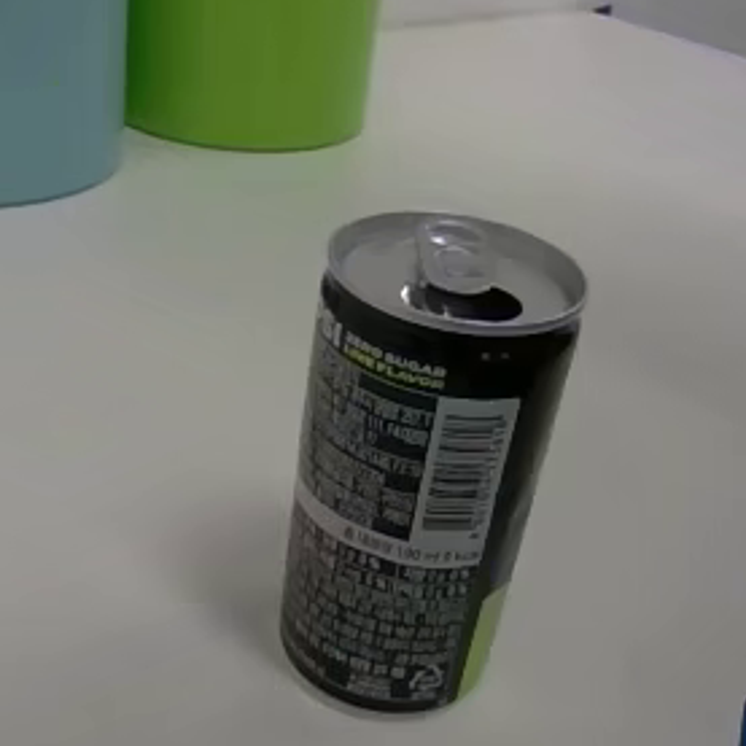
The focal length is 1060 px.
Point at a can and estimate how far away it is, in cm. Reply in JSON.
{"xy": [432, 475], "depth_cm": 20.5}
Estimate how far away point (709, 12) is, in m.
1.153
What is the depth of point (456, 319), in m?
0.192
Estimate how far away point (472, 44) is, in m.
0.812
